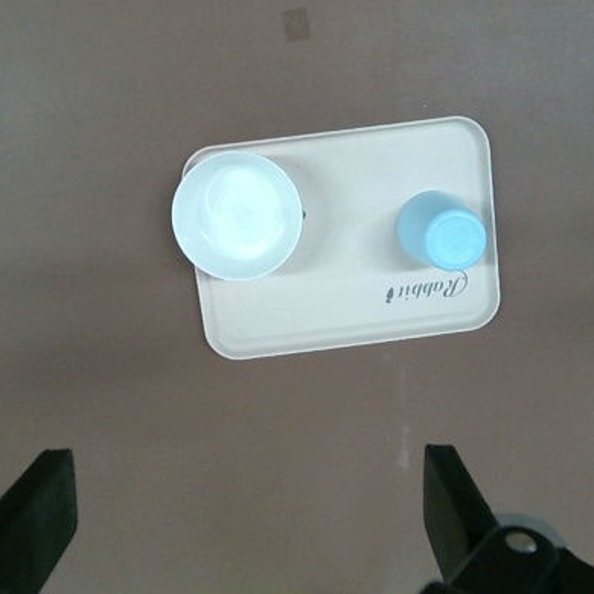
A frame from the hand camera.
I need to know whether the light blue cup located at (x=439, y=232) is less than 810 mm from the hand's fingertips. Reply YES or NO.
YES
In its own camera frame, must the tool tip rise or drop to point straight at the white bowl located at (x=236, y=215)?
Go up.
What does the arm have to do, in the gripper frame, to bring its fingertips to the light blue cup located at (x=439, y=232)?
Go 140 mm right, 34 mm up and 355 mm forward.
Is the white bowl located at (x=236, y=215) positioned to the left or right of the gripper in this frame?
That's left.
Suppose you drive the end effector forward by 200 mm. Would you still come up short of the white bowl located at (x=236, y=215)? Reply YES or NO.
YES
